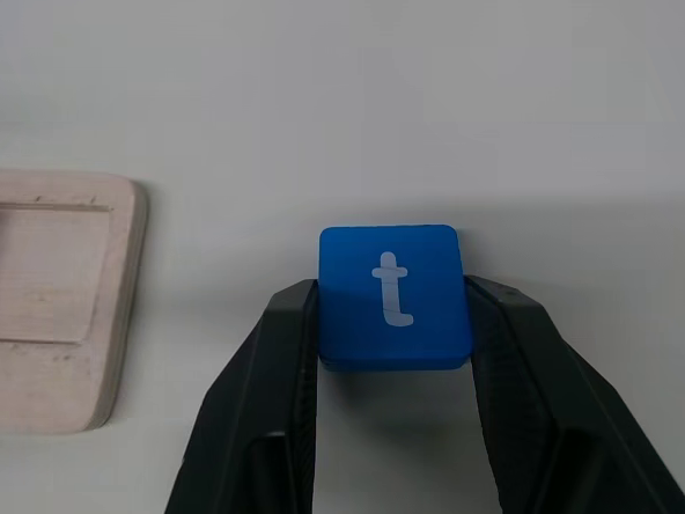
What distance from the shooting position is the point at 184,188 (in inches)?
4.55

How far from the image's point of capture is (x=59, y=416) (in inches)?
3.66

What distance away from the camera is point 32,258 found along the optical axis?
0.349 ft

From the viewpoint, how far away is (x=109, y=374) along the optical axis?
9.8 cm

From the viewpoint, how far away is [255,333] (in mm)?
74

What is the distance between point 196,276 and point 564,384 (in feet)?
0.266

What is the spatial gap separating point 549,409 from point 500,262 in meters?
0.057

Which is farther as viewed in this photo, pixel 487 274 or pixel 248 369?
pixel 487 274

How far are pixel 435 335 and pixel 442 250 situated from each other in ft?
0.061

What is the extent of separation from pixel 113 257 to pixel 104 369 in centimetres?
2.5

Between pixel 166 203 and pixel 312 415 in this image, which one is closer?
pixel 312 415

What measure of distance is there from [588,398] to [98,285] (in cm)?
9.8

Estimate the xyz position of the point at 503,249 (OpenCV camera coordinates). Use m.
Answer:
(0.040, -0.002, 0.114)

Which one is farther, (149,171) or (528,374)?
(149,171)

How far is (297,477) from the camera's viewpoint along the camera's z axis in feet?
0.211

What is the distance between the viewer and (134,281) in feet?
0.355

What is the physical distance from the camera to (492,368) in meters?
0.079

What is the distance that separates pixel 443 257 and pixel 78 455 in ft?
0.290

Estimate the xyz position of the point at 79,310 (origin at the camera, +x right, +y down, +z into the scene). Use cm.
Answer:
(-5.9, 1.2, 10.1)

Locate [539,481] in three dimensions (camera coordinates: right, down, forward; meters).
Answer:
(0.028, 0.031, 0.064)

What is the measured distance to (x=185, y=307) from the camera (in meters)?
0.107
